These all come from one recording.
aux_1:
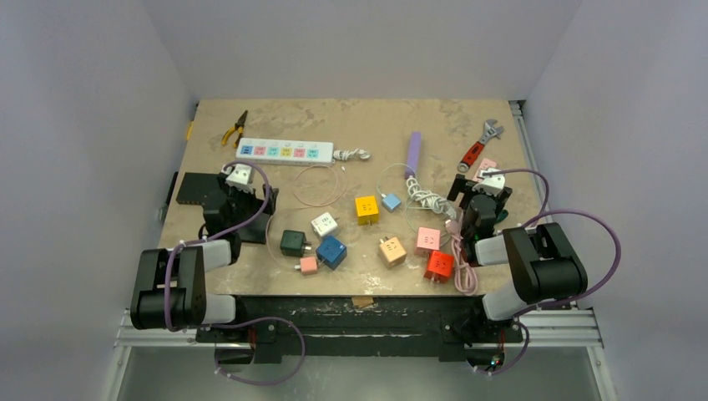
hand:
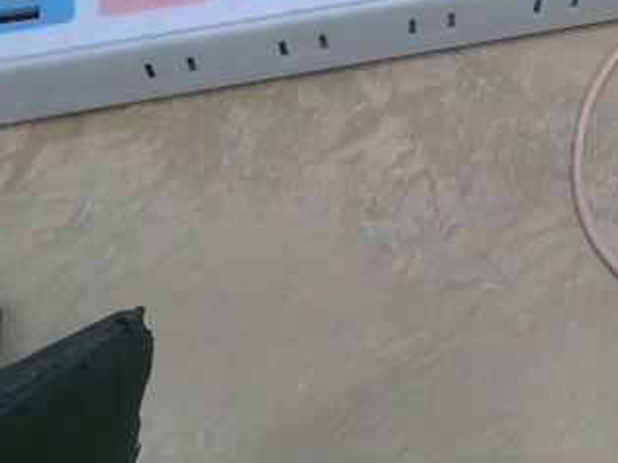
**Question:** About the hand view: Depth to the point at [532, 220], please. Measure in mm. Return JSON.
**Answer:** {"value_mm": 249}

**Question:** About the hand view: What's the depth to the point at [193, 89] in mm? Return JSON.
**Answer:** {"value_mm": 283}

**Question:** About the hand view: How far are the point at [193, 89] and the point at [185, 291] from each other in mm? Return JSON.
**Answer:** {"value_mm": 70}

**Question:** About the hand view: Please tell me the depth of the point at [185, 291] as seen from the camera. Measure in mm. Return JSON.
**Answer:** {"value_mm": 254}

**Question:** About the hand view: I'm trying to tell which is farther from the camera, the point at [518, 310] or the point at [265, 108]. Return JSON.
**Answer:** {"value": "point at [265, 108]"}

